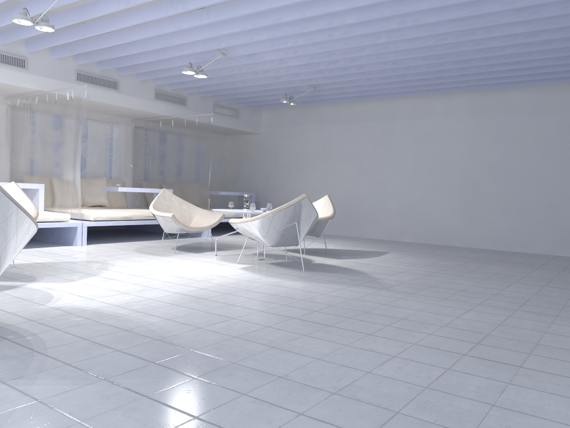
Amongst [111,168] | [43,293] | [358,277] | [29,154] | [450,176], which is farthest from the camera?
[111,168]

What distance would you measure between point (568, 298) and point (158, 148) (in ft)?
21.9

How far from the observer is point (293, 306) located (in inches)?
129

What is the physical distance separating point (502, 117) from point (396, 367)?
6.67 meters

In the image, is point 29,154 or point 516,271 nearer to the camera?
point 516,271

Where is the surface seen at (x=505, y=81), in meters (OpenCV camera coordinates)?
(3.11, -1.87, 6.98)

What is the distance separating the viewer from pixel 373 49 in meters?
5.87

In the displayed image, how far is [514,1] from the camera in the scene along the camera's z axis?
14.2 ft

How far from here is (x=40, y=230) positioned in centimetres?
656

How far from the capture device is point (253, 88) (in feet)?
27.1

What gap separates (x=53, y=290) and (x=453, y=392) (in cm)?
279

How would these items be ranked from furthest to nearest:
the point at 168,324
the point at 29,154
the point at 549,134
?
the point at 549,134
the point at 29,154
the point at 168,324

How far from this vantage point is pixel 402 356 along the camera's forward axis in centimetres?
232

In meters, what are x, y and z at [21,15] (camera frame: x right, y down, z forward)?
(-2.41, -1.81, 4.50)

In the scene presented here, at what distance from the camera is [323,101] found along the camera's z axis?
911cm

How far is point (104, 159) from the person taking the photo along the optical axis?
883cm

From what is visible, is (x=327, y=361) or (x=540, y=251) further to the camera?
(x=540, y=251)

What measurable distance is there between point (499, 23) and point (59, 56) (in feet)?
17.8

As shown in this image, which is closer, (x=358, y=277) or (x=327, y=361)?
(x=327, y=361)

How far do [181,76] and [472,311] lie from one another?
5.98 metres

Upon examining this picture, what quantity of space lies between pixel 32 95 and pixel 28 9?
1973 millimetres

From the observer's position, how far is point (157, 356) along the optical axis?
2.19 meters

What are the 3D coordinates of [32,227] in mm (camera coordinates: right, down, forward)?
(-1361, 73, 2655)
